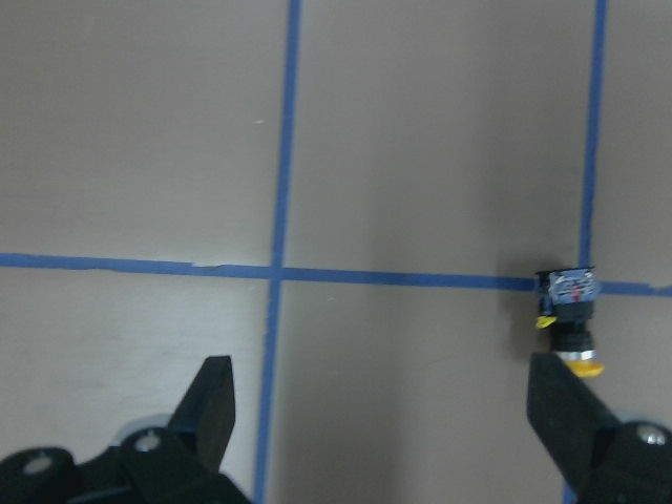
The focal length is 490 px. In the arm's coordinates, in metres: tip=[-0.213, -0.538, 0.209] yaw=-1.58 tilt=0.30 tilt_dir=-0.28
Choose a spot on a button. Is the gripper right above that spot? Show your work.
Button: pixel (567, 315)
Going straight down, the gripper lands at: (344, 323)
Gap right in the image: about 0.162 m
Gap up in the image: about 0.005 m
Image right, in the arm's axes = (cos(yaw), sin(yaw)) = (cos(-1.58), sin(-1.58)) = (-0.009, -1.000)
Image up, in the arm's axes = (-sin(yaw), cos(yaw)) = (1.000, -0.009)
Move = gap right * image right + gap up * image up = 0.162 * (-0.009, -1.000) + 0.005 * (1.000, -0.009) = (0.004, -0.162) m
Target = tip + move = (-0.213, -0.538) + (0.004, -0.162) = (-0.209, -0.700) m
Length of the move = sqrt(0.004^2 + (-0.162)^2) = 0.162 m
Lined up (within 0.02 m)? 0.162 >= 0.02, so no
